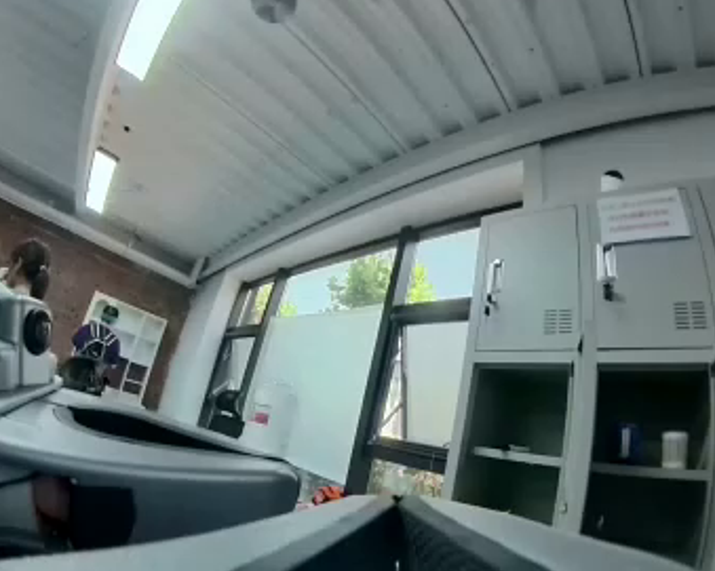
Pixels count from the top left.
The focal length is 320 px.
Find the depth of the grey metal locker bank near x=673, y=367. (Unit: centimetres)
That's 44.3 centimetres.

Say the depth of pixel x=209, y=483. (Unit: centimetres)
It's about 8.3 centimetres away.

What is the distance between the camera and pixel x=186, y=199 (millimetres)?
Estimated at 3246 millimetres.

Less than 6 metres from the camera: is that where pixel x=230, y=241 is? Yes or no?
Yes

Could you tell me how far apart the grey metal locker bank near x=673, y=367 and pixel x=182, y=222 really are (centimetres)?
I'd say 436.3 centimetres.

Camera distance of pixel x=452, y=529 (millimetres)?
Maybe 71 millimetres.

